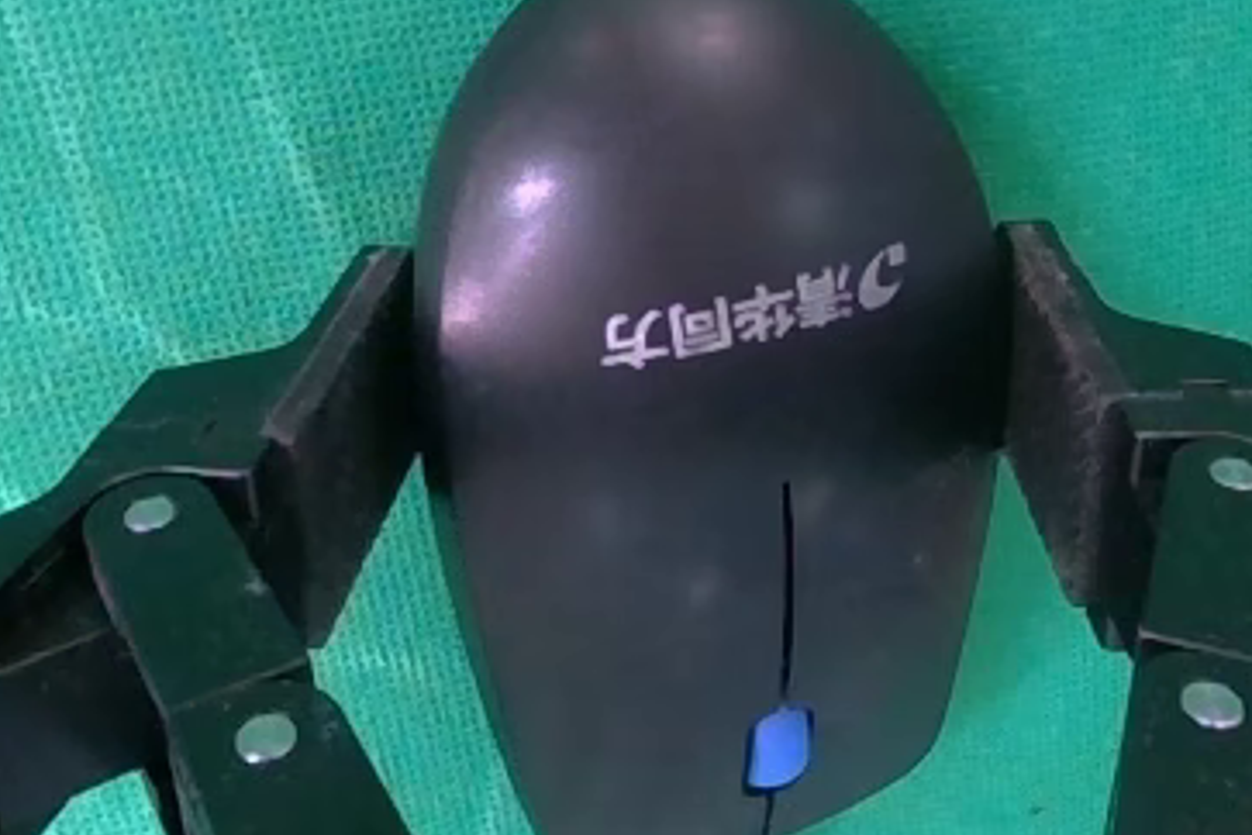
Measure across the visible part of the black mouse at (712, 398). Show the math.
Actual span ≈ 5.7 cm
Edges: (430, 423), (1004, 373)
Span in pixels = √((1004 − 430)² + (423 − 373)²) = 576 px
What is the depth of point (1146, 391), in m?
0.125
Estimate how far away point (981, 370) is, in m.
0.148
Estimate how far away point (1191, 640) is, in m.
0.095
